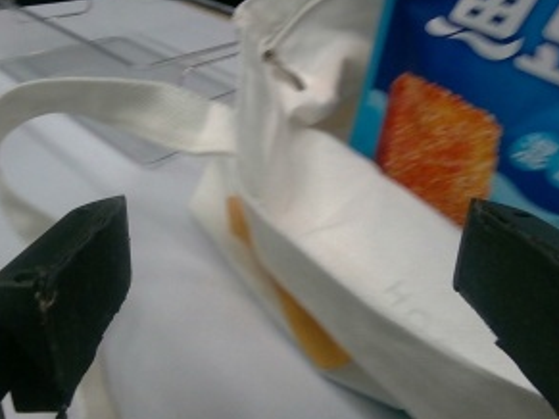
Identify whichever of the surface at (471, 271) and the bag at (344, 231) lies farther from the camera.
the bag at (344, 231)

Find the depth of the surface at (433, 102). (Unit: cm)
20.3 centimeters

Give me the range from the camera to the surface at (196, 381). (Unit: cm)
18.5 centimeters

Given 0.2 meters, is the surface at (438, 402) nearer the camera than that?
yes

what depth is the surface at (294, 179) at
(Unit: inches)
8.9 inches

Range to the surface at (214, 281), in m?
0.230 meters

